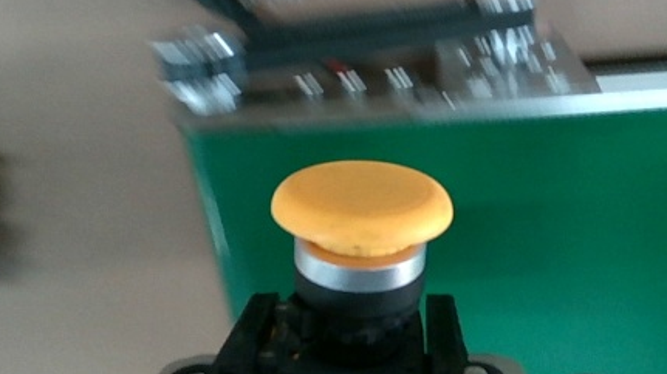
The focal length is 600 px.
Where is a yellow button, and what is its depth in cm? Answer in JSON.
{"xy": [359, 209], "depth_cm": 13.2}
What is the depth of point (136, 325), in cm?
31.2
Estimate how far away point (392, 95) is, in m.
0.193
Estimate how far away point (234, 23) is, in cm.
24.8
